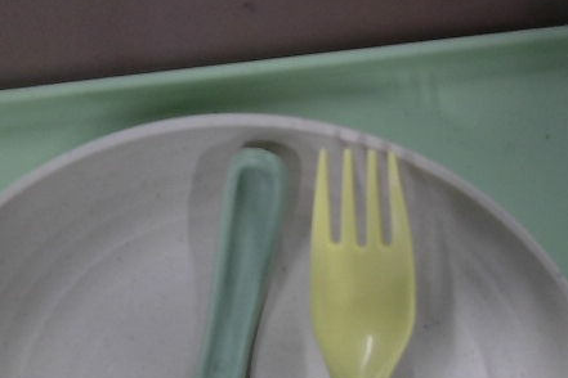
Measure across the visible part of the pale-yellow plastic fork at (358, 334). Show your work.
Real span ≈ 2.3 cm
Opposite edges: (316, 334), (410, 334)
Apparent span = 410 − 316 = 94 px
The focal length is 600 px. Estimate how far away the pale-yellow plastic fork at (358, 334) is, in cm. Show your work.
Depth = focal length × real span ÷ apparent span = 600 × 2.3 ÷ 94 = 14.7 cm
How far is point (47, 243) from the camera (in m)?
0.162
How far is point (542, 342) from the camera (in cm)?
17.7
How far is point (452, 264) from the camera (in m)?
0.170
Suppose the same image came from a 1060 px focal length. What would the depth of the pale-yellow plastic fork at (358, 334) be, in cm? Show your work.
Depth = focal length × real span ÷ apparent span = 1060 × 2.3 ÷ 94 = 25.9 cm
